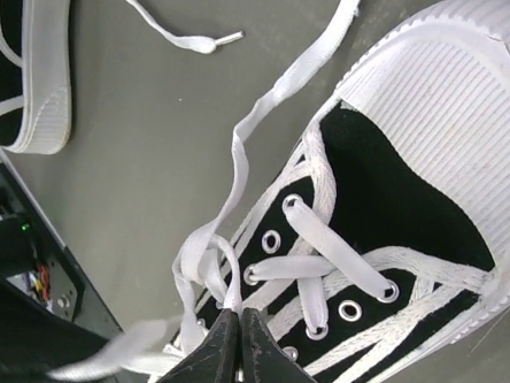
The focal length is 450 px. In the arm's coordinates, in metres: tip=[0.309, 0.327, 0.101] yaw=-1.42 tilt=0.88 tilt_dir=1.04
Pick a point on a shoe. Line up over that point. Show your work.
Shoe: at (1, 35)
Spot straight below the gripper: (283, 296)
Error right in the image ≈ -0.248 m
Error up in the image ≈ 0.100 m
Image right, in the arm's axes = (cos(yaw), sin(yaw)) = (cos(-1.42), sin(-1.42)) = (0.150, -0.989)
Image up, in the arm's axes = (-sin(yaw), cos(yaw)) = (0.989, 0.150)
Move = error right × image right + error up × image up = -0.248 × (0.150, -0.989) + 0.100 × (0.989, 0.150) = (0.062, 0.260) m
Target = tip + move = (0.309, 0.327) + (0.062, 0.260) = (0.371, 0.587) m
Length of the move = √(0.062² + 0.260²) = 0.267 m
Lined up already (within 0.02 m)? 0.267 ≥ 0.02, so no
